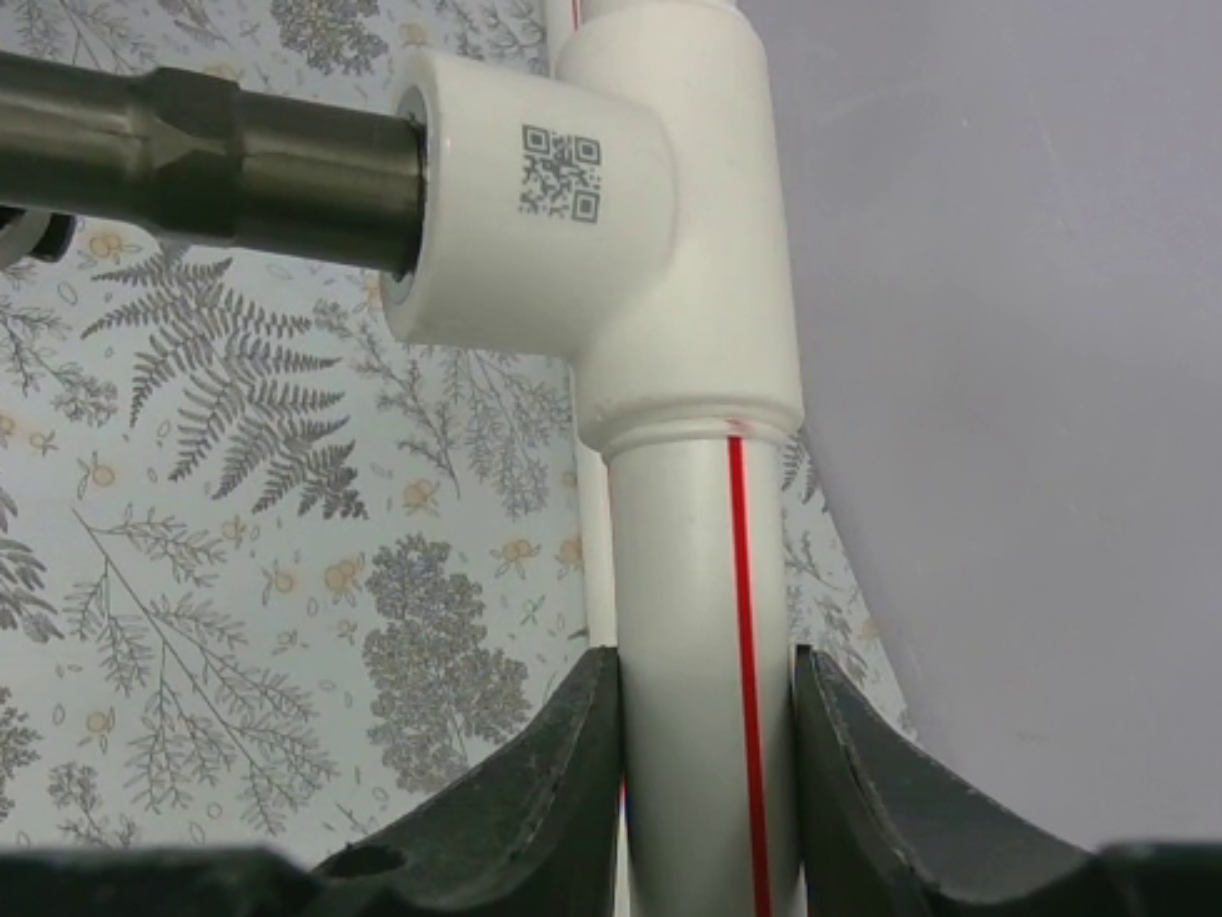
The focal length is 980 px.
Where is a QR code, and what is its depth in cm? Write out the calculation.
Location: (558, 161)
Endpoints: (560, 217), (563, 135)
Size in pixels = √((563 - 560)² + (217 - 135)²) = 82 px
Actual size ≈ 1.1 cm
Depth = focal length · actual size / size in pixels = 980 · 1.1 / 82 = 13.1 cm
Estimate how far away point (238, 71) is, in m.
0.488
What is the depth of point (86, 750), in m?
0.408
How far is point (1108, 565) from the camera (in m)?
0.565
